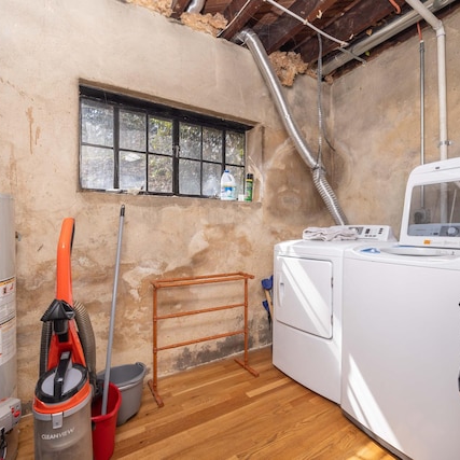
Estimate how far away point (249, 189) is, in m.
2.352
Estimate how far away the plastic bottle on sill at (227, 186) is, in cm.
227.1
